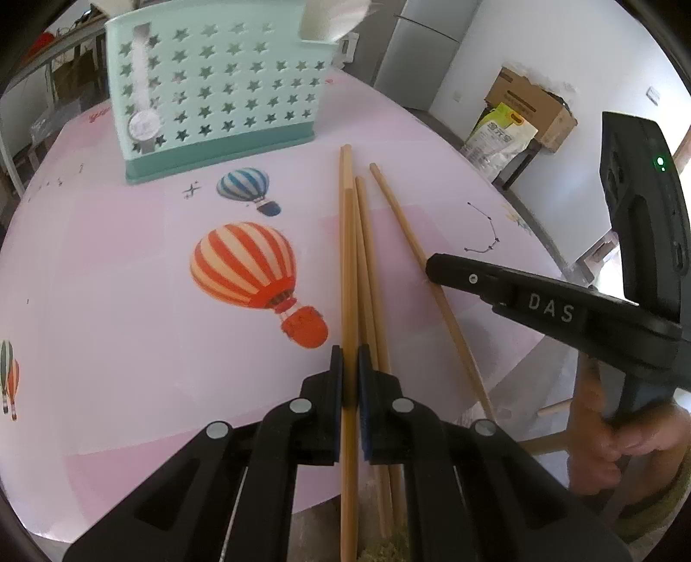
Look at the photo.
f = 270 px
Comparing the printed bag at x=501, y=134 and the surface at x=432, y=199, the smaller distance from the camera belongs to the surface at x=432, y=199.
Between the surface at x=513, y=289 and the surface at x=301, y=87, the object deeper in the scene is the surface at x=301, y=87.
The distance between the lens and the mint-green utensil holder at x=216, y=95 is 5.4 in.
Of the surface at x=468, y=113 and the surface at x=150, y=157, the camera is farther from the surface at x=468, y=113.
